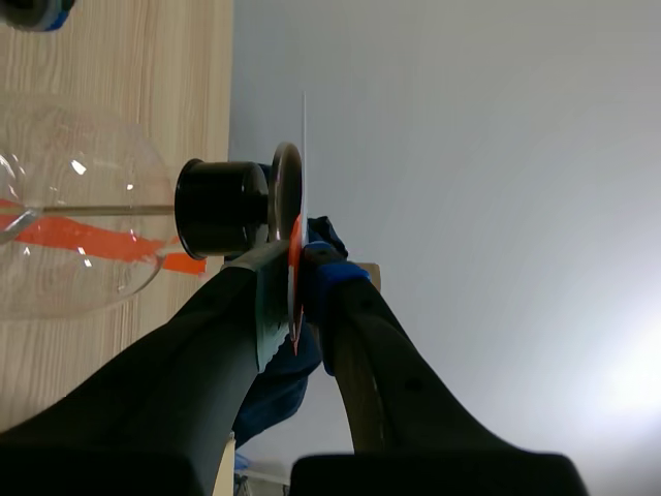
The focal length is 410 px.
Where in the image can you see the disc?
(305, 145)

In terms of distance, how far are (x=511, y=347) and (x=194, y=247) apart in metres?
1.399

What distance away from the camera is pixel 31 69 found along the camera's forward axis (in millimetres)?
219

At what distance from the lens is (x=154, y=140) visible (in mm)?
348

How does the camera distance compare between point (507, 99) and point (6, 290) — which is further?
point (507, 99)

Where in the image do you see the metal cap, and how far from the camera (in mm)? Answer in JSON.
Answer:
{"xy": [286, 190], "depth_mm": 139}

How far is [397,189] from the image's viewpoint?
1.002 m

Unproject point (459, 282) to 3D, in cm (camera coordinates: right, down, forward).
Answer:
(35.6, 10.8, 118.1)

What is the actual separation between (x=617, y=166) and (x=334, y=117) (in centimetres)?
67.2

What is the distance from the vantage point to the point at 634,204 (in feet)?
3.248

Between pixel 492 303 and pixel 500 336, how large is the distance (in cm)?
16.2

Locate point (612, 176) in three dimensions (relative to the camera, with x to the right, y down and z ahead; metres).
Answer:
(0.657, -0.165, 0.950)

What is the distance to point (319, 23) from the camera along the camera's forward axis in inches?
30.74

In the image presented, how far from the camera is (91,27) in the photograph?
0.879 feet

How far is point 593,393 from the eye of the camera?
57.78 inches

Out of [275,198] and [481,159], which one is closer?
[275,198]

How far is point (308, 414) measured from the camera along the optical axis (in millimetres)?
1655

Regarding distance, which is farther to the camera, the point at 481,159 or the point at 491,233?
the point at 491,233

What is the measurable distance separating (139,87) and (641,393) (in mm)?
1815
